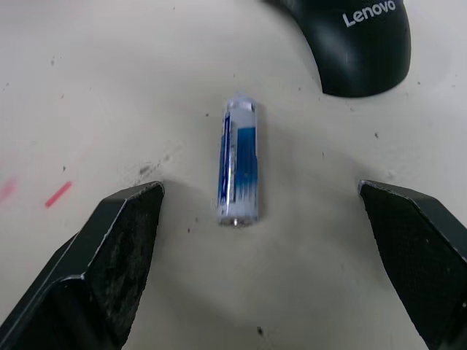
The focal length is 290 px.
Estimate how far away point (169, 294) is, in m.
0.088
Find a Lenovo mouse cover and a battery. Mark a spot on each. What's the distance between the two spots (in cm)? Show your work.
Lenovo mouse cover: at (357, 38), depth ≈ 11.6 cm
Battery: at (237, 192), depth ≈ 9.6 cm
Gap in the image plane ≈ 7.9 cm
Depth gap = 11.6 − 9.6 = 2.0 cm
Distance = √(gap in the image plane² + depth gap²) = √(7.9² + 2.0²) = 8.1 cm
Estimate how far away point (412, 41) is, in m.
0.137
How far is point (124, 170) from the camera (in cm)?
10.9
